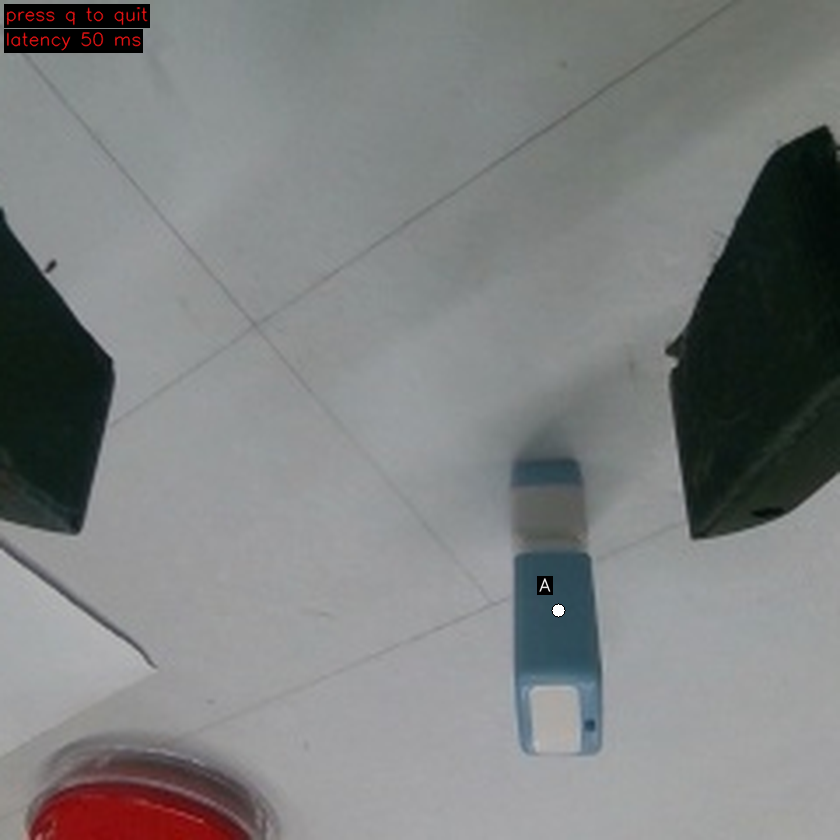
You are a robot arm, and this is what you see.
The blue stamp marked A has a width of 0.013 m.
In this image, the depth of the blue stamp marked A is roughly 0.130 m.
